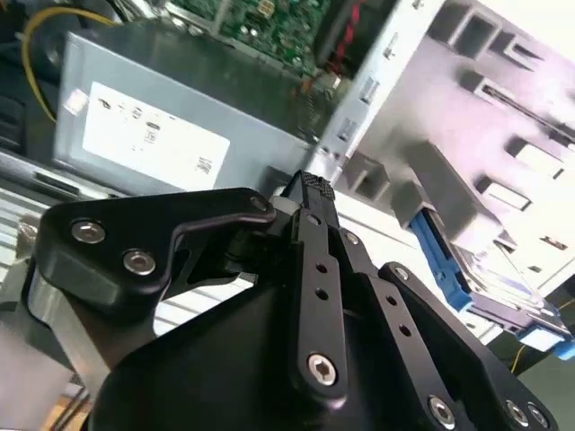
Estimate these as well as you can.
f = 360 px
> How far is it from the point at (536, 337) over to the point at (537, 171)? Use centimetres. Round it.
18
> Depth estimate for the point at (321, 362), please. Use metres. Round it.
0.07
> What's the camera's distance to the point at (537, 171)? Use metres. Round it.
0.36
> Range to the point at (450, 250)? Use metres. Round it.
0.30
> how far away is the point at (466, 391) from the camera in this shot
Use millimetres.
87
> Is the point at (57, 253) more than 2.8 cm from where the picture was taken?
Yep.
